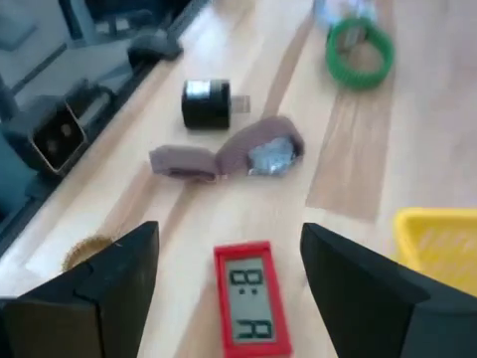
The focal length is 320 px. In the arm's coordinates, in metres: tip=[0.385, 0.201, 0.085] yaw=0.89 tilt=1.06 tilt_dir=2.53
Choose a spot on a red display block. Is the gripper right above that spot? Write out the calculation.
Red display block: pixel (244, 296)
Spot straight below the gripper: (238, 313)
Error right in the picture ≈ 0.004 m
Error up in the picture ≈ 0.009 m
Picture right, in the arm's axes = (cos(yaw), sin(yaw)) = (cos(0.89), sin(0.89)) = (0.629, 0.777)
Picture up, in the arm's axes = (-sin(yaw), cos(yaw)) = (-0.777, 0.629)
Move = error right × picture right + error up × picture up = 0.004 × (0.629, 0.777) + 0.009 × (-0.777, 0.629) = (-0.004, 0.009) m
New position = tip + move = (0.385, 0.201) + (-0.004, 0.009) = (0.381, 0.210) m
Length of the move = √((-0.004)² + 0.009²) = 0.010 m
Lined up (within 0.02 m)? 0.010 < 0.02, so yes
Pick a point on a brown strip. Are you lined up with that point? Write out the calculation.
Brown strip: pixel (224, 157)
Spot straight below the gripper: (238, 313)
Error right in the picture ≈ -0.003 m
Error up in the picture ≈ 0.111 m
Picture right, in the arm's axes = (cos(yaw), sin(yaw)) = (cos(0.89), sin(0.89)) = (0.629, 0.777)
Picture up, in the arm's axes = (-sin(yaw), cos(yaw)) = (-0.777, 0.629)
Move = error right × picture right + error up × picture up = -0.003 × (0.629, 0.777) + 0.111 × (-0.777, 0.629) = (-0.088, 0.067) m
New position = tip + move = (0.385, 0.201) + (-0.088, 0.067) = (0.297, 0.268) m
Length of the move = √((-0.088)² + 0.067²) = 0.111 m
Lined up (within 0.02 m)? 0.111 ≥ 0.02, so no
